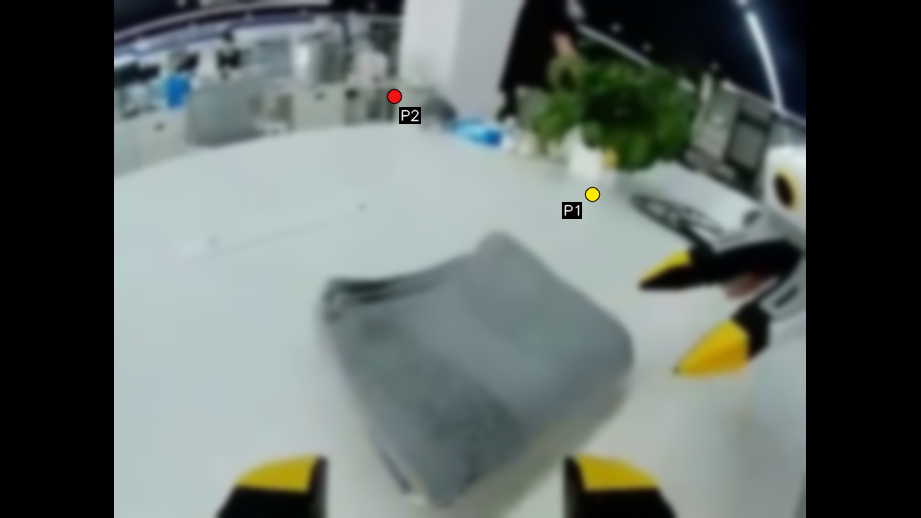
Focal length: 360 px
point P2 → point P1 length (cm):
358
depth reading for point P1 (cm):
66
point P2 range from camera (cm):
366
